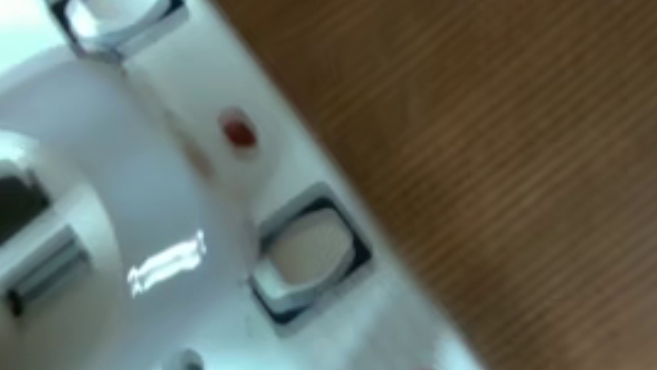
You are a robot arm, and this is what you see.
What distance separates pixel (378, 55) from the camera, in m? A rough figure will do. 0.15 meters.
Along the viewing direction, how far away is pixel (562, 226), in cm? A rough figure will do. 15 centimeters.
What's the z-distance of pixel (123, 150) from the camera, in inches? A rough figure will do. 4 inches.
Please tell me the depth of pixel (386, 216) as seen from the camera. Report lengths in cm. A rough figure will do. 15 centimeters.
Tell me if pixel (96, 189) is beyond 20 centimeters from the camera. No.
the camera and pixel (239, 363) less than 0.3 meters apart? Yes.
